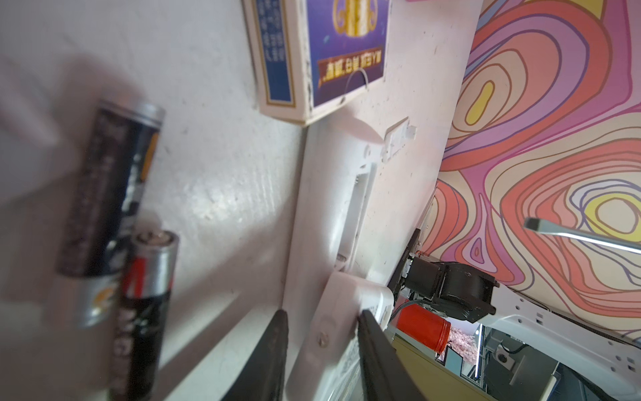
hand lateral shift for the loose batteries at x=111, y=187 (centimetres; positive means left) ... +3.8
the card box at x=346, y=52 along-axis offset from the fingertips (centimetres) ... 2.2
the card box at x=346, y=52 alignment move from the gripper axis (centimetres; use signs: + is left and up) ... -0.9, +9.4
